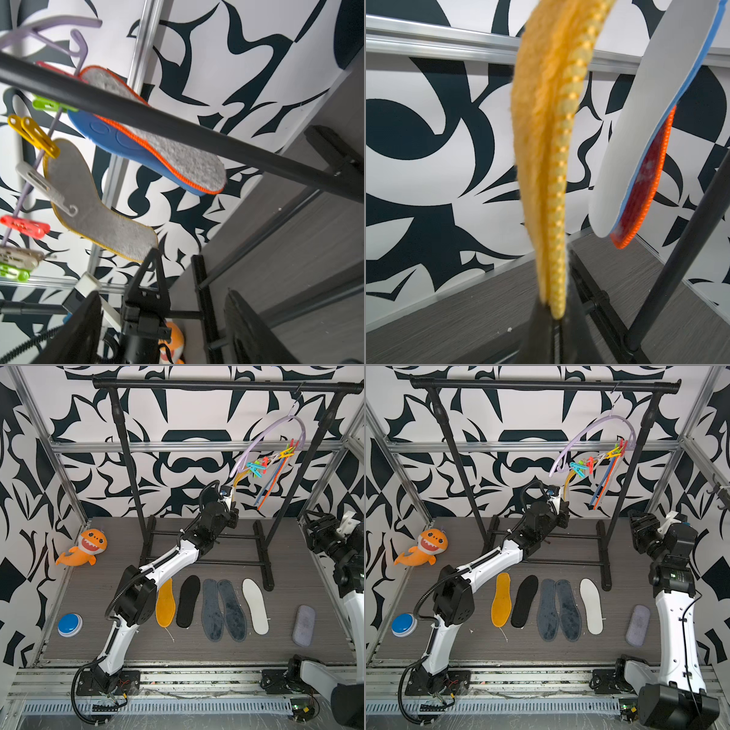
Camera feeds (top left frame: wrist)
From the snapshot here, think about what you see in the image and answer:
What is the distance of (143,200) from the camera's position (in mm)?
637

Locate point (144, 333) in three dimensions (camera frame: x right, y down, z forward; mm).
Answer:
(-48, 178, 252)

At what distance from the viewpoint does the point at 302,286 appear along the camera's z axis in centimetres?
42.8

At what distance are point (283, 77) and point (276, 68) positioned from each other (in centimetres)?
2.7

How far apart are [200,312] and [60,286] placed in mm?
619

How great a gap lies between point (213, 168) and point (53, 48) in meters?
0.377

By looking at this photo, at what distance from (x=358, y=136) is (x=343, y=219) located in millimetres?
142

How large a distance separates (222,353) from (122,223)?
0.520m

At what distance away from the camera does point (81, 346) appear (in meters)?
0.061

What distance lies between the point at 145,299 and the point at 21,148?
448mm

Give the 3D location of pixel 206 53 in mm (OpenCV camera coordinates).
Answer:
(46, -237, 411)

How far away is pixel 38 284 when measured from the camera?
2.655 ft

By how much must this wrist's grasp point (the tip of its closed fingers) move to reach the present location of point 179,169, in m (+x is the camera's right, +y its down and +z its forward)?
(0.003, -0.063, 0.110)

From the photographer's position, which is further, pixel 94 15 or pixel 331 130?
pixel 331 130

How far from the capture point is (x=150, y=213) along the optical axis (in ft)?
2.228

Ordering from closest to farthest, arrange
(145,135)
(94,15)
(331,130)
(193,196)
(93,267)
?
(145,135), (94,15), (331,130), (193,196), (93,267)

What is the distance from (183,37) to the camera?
38.5cm

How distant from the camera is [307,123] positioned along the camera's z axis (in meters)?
0.514

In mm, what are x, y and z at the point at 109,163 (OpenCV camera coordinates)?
(-194, -45, 525)

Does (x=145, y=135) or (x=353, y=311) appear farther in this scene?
(x=353, y=311)

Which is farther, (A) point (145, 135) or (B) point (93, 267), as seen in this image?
(B) point (93, 267)

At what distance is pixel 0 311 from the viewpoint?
453mm

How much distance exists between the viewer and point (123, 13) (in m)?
0.346

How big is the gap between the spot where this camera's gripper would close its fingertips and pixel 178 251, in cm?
77.5

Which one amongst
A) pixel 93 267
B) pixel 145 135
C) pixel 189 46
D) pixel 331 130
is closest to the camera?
pixel 145 135

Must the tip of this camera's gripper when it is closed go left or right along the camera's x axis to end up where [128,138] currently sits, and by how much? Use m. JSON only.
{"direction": "left", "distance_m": 0.048}

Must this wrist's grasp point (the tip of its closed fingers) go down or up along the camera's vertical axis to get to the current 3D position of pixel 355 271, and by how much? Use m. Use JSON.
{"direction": "down", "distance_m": 0.086}
